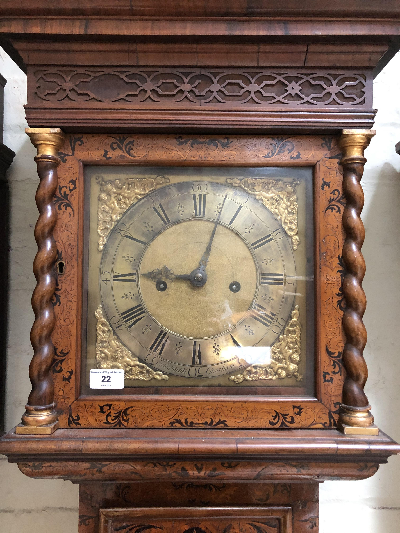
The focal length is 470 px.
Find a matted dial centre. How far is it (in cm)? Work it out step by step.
Position in the image: (208, 297)
Endpoints: (189, 220), (207, 336)
Size in pixels = √((207 − 189)² + (336 − 220)²) = 117 px
Real size ≈ 13.7 cm
Distance = focal length × real size / size in pixels = 470 × 13.7 / 117 = 55.0 cm
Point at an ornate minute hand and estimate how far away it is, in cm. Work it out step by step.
Position in the image: (210, 242)
Endpoints: (201, 270), (226, 194)
Size in pixels = √((226 − 201)² + (270 − 194)²) = 80 px
Real size ≈ 9.4 cm
Distance = focal length × real size / size in pixels = 470 × 9.4 / 80 = 55.2 cm
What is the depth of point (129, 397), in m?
0.531
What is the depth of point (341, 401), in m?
0.528
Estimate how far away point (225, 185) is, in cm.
55.4
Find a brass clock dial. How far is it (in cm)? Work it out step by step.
Position in the image: (198, 280)
Endpoints: (149, 195), (246, 363)
Size in pixels = √((246 − 149)² + (363 − 195)²) = 194 px
Real size ≈ 22.7 cm
Distance = focal length × real size / size in pixels = 470 × 22.7 / 194 = 55.0 cm
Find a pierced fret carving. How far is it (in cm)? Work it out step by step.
Position in the image: (202, 88)
Endpoints: (37, 85), (365, 88)
Size in pixels = √((365 − 37)² + (88 − 85)²) = 328 px
Real size ≈ 37.3 cm
Distance = focal length × real size / size in pixels = 470 × 37.3 / 328 = 53.4 cm
